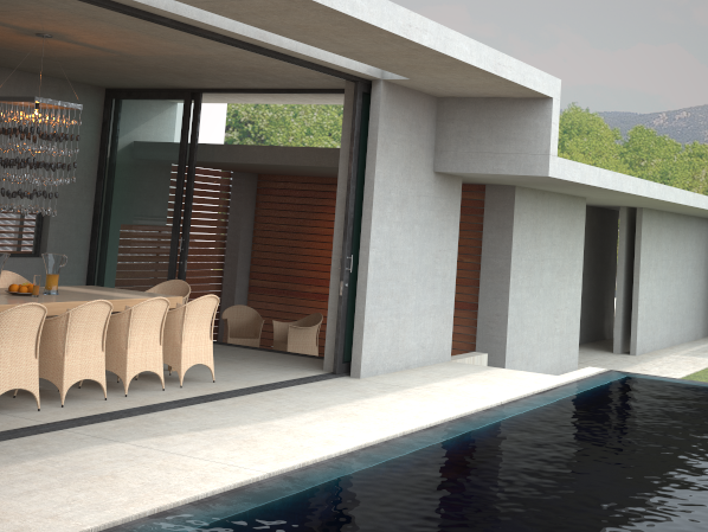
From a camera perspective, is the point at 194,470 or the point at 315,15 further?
the point at 315,15

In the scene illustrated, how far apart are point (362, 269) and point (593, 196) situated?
672 cm

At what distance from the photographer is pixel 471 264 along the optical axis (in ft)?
51.7

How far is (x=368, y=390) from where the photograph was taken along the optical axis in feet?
35.7

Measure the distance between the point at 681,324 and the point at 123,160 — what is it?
49.7 ft

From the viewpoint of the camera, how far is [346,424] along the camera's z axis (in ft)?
29.7

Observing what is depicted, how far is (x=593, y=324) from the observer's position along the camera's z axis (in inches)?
929

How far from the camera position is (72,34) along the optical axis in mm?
9986

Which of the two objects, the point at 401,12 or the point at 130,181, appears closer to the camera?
the point at 401,12

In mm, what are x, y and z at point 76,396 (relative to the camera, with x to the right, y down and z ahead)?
(-2378, 1091, 9416)

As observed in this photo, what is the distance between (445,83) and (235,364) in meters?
3.87

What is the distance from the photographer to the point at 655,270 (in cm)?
2229

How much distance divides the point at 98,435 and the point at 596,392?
5.82 m

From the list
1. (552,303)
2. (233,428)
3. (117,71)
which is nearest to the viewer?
(233,428)

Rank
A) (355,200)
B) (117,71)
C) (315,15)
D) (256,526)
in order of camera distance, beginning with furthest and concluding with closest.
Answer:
(117,71)
(355,200)
(315,15)
(256,526)

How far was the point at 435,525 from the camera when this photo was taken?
20.6ft

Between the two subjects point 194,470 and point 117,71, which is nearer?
point 194,470

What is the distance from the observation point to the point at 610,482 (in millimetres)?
7583

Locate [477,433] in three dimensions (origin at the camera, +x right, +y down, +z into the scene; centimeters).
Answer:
(105, 138, 905)

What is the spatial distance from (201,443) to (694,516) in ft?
11.4

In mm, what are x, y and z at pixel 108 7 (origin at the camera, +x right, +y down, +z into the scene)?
(-1942, -2031, 8171)

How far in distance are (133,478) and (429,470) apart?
6.67 feet

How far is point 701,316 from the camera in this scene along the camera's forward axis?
2652 centimetres
